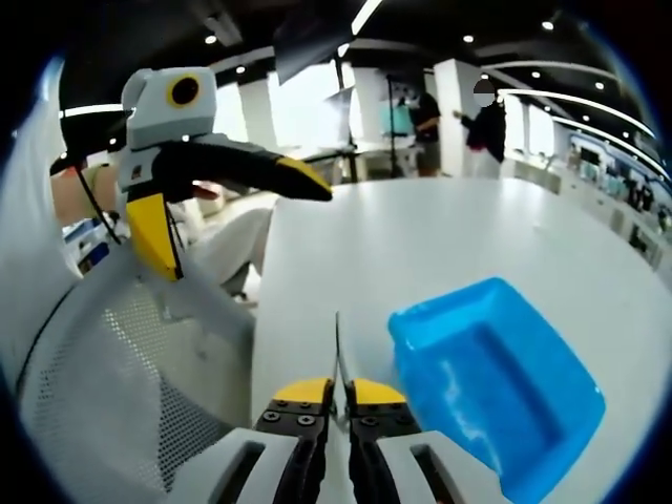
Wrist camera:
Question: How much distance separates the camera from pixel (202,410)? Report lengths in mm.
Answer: Pixel (202,410) has a depth from the camera of 135 mm.

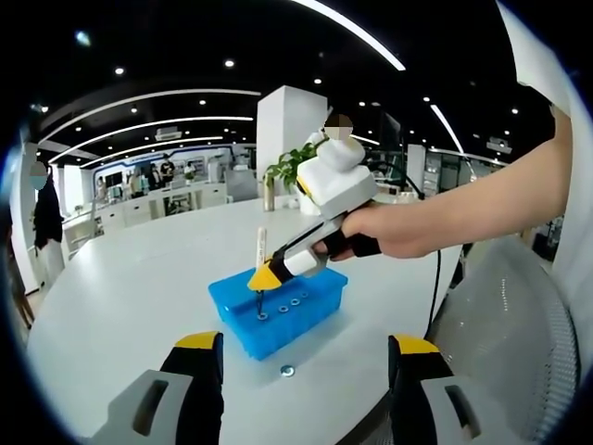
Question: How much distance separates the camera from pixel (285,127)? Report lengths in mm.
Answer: Pixel (285,127) has a depth from the camera of 2466 mm.

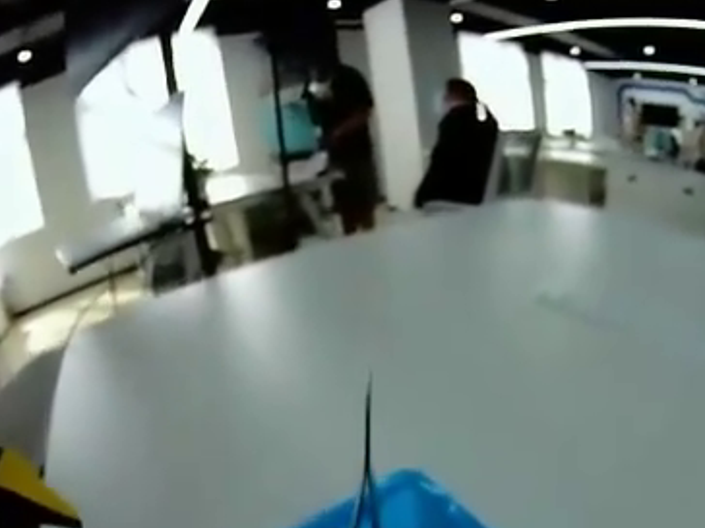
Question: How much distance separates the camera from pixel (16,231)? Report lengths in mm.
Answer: Pixel (16,231) has a depth from the camera of 3074 mm.

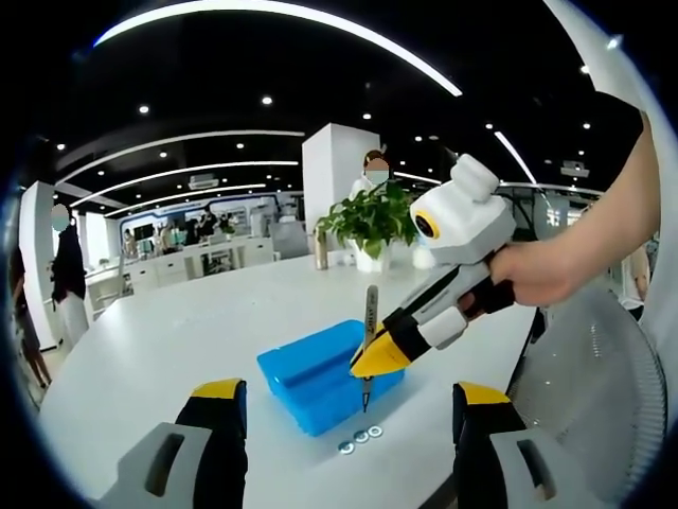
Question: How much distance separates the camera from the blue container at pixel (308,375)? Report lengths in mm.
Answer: The blue container at pixel (308,375) has a depth from the camera of 293 mm.

